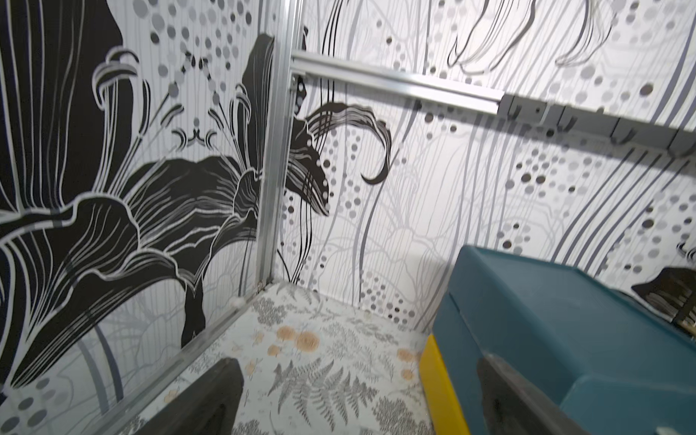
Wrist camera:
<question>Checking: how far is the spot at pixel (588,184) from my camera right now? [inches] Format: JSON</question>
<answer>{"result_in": 16.7}</answer>
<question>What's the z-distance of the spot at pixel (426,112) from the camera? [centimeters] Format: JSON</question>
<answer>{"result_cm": 45.0}</answer>
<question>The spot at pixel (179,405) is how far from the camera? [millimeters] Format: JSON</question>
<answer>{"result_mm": 68}</answer>
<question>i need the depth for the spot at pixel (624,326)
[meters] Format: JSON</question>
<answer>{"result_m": 0.254}</answer>
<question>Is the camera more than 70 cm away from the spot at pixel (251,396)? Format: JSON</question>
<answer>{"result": false}</answer>
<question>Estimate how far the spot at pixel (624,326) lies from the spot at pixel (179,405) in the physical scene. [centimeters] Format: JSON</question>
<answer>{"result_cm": 38.5}</answer>
